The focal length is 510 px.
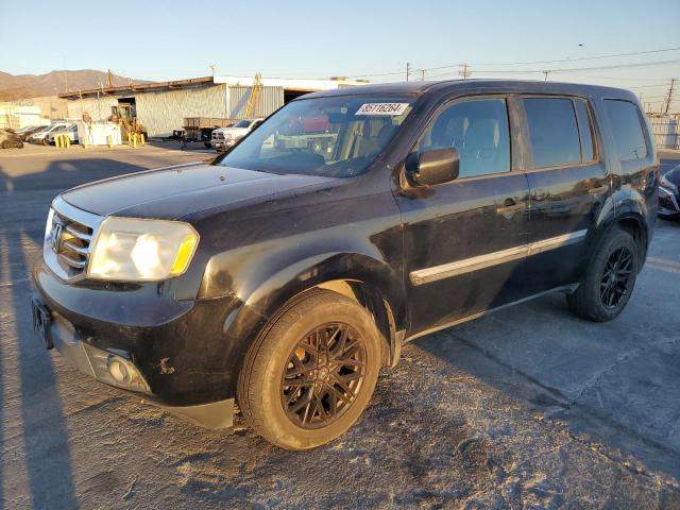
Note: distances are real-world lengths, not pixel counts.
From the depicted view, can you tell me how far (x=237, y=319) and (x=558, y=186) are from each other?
2.51 m

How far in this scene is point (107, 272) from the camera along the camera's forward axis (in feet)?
7.31

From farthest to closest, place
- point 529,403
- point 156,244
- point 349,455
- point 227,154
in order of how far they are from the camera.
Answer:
1. point 227,154
2. point 529,403
3. point 349,455
4. point 156,244

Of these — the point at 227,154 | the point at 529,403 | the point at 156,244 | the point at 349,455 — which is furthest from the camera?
the point at 227,154

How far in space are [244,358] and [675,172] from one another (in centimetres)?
958

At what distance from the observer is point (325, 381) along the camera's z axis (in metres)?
2.59

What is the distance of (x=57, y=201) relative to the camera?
2.86 m

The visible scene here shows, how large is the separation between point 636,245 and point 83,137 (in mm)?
33834

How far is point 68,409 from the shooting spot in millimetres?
2889

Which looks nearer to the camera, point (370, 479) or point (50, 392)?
point (370, 479)

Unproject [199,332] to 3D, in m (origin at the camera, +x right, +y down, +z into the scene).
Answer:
(-0.59, 0.32, 2.13)

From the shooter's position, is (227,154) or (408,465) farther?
(227,154)

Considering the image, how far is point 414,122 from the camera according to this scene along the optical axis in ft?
9.61

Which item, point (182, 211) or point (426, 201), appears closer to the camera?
point (182, 211)

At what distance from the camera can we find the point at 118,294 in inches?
85.5

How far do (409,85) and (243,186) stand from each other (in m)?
1.39

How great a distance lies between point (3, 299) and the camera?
4.61 metres

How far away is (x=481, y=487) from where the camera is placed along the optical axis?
7.66 feet

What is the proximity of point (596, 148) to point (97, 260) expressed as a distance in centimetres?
357

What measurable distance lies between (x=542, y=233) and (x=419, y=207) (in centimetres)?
118

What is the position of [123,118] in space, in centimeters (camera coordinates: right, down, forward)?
(-1880, -1187, 4450)

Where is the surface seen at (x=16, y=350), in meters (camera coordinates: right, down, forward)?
(-2.28, 0.67, 3.61)

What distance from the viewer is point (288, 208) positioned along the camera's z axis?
7.88ft
